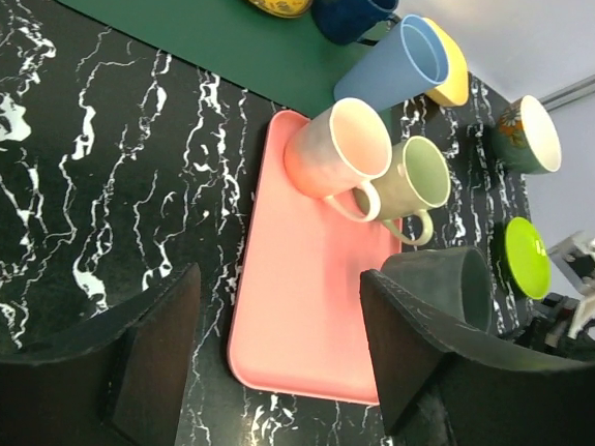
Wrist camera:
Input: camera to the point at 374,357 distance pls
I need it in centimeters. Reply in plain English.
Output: Maybe 12.7 cm.
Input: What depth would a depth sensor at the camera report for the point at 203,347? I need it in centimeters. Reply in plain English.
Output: It's roughly 35.6 cm from the lens.
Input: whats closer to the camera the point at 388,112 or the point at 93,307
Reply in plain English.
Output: Pretty sure it's the point at 93,307.
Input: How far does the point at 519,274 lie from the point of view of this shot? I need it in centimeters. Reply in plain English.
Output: Maybe 71.8 cm.
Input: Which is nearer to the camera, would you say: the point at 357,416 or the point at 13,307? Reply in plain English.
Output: Closer: the point at 13,307
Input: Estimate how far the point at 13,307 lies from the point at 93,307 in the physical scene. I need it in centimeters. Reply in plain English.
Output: approx 5.3 cm
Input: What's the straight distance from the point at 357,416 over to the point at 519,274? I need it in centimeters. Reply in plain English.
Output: About 44.7 cm apart.
